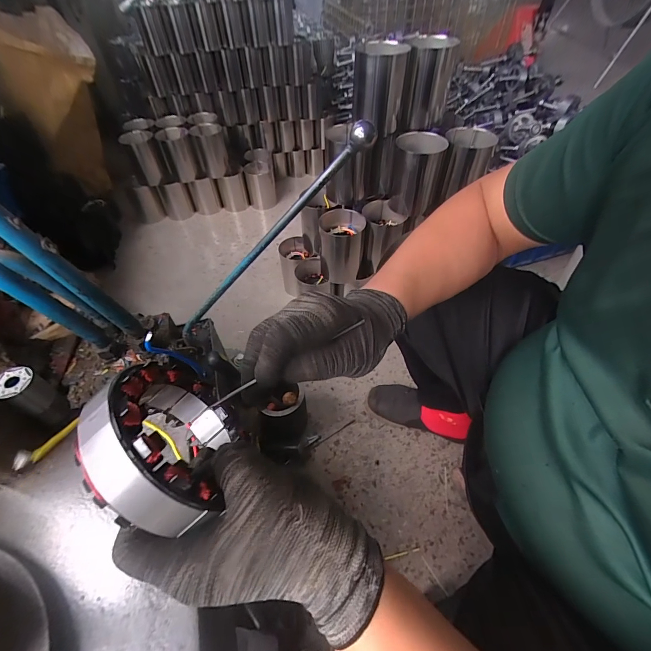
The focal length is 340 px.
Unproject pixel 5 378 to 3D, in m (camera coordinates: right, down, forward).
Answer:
(-0.337, 0.056, 0.357)

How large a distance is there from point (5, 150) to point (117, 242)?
426mm

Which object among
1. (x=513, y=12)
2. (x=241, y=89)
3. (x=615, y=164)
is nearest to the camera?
(x=615, y=164)

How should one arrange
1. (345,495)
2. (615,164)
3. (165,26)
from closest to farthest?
(615,164)
(345,495)
(165,26)

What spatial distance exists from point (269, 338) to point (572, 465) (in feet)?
0.863

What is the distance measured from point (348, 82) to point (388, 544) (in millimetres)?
1713

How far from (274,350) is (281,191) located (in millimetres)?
1604

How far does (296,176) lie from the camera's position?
1.676m

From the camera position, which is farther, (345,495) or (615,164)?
(345,495)

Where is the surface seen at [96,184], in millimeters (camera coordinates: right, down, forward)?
(-998, -614, 1472)

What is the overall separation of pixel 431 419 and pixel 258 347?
1.991 ft

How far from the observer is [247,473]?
19.6 cm

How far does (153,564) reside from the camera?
18.5 centimetres

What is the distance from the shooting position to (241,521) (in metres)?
0.187

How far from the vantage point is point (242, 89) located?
53.25 inches

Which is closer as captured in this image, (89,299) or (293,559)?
(293,559)

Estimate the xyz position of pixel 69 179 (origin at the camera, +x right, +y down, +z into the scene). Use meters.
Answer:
(-0.935, -0.532, 1.235)

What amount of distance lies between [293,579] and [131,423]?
12.7 centimetres

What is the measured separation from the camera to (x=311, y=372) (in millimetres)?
265

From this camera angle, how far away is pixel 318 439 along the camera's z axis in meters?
0.823

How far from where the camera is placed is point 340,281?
0.963 metres

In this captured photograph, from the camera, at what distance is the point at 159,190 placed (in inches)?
53.13

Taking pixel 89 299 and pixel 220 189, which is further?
pixel 220 189
